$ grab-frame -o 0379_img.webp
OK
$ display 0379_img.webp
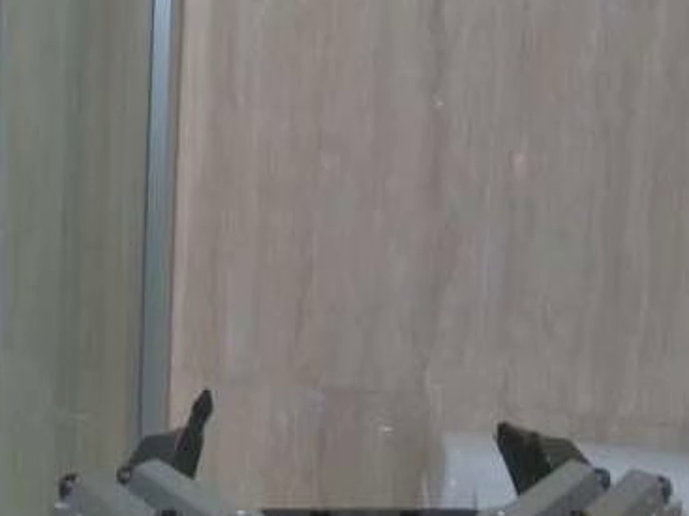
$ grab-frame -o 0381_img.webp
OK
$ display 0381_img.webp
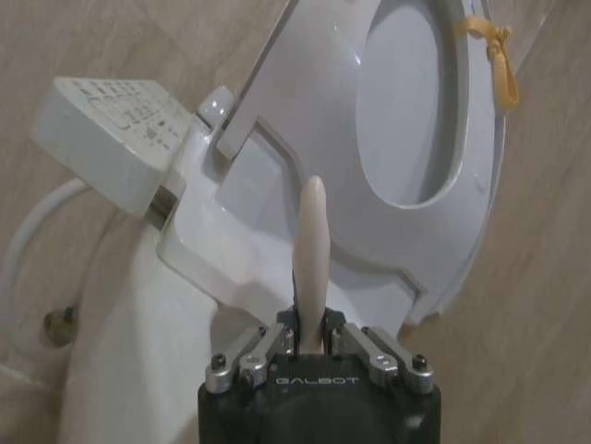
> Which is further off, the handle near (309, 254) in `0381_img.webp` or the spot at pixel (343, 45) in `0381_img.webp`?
That would be the spot at pixel (343, 45) in `0381_img.webp`.
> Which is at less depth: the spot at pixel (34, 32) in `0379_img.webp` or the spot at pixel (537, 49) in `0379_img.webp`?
Going with the spot at pixel (34, 32) in `0379_img.webp`.
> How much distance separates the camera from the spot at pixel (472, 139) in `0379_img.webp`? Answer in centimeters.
Depth: 82.8 cm.
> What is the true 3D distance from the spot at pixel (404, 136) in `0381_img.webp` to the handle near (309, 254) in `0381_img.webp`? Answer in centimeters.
Approximately 39.2 cm.
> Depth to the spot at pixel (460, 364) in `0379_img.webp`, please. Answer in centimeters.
That's 82.8 cm.
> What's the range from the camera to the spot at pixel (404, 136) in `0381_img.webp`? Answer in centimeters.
Depth: 49.2 cm.
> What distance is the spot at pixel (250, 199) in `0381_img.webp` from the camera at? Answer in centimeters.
Roughly 38.0 cm.
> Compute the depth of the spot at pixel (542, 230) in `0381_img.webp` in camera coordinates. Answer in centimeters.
Roughly 68.5 cm from the viewpoint.
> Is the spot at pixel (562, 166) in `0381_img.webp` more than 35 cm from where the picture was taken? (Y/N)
Y
